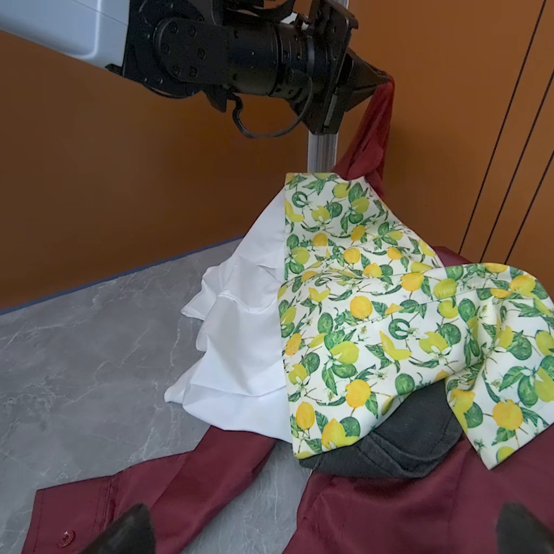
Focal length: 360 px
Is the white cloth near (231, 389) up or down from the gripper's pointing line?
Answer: Down.
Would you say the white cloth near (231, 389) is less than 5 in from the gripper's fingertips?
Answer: No.
